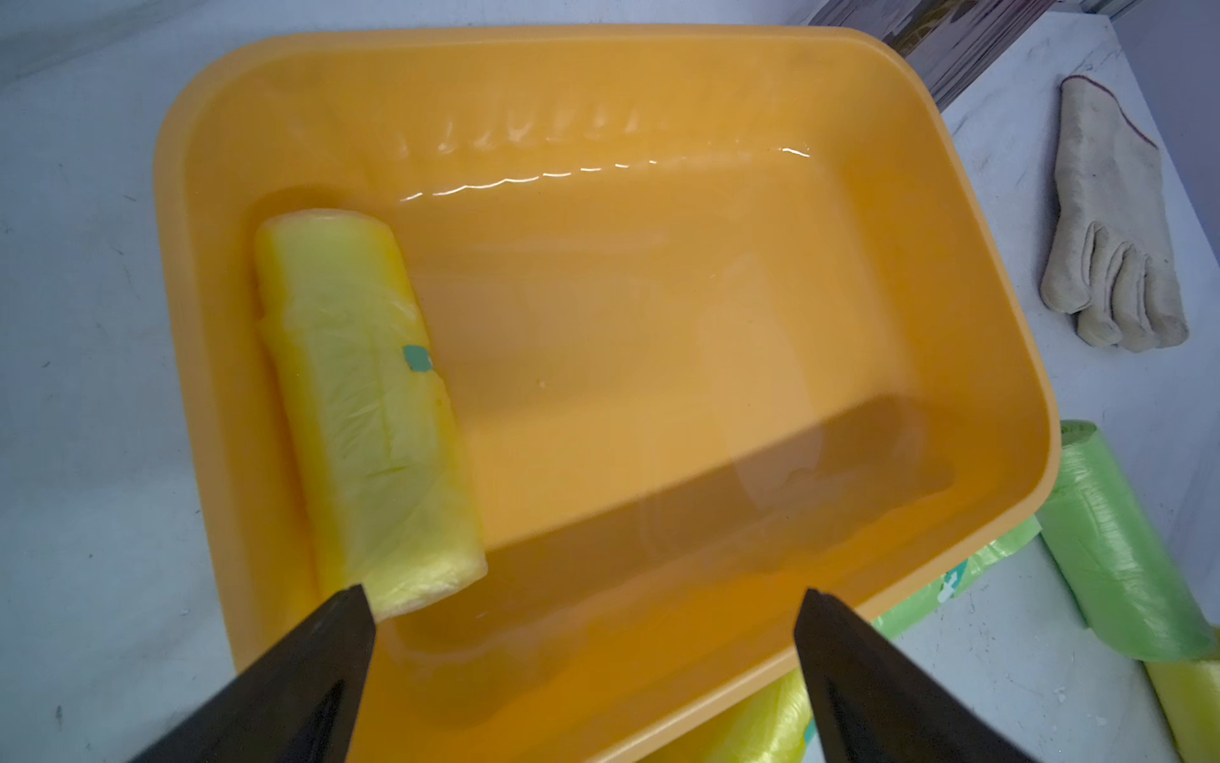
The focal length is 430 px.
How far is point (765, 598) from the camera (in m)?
0.18
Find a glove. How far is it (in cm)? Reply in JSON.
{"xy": [1107, 279], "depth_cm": 34.4}
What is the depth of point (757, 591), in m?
0.19
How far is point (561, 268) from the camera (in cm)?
23.0
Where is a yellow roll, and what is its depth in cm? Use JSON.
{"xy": [362, 388], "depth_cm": 14.9}
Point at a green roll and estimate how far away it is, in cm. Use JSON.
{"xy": [1099, 533], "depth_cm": 25.9}
